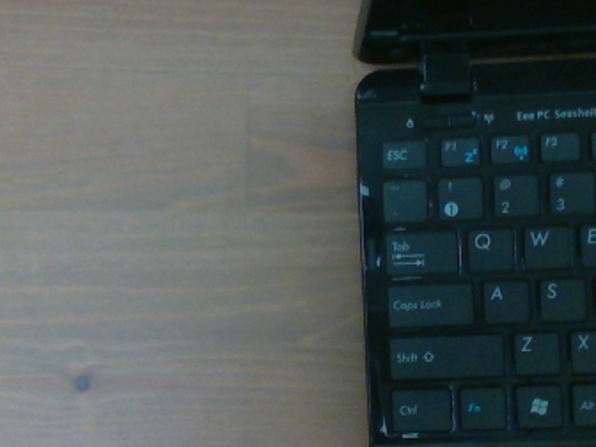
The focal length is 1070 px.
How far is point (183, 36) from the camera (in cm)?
38.4
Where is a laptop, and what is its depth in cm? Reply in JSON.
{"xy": [568, 148], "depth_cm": 35.1}
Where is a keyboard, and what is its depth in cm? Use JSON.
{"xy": [572, 250], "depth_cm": 34.8}
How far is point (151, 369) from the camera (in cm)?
37.8
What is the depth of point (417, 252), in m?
0.351
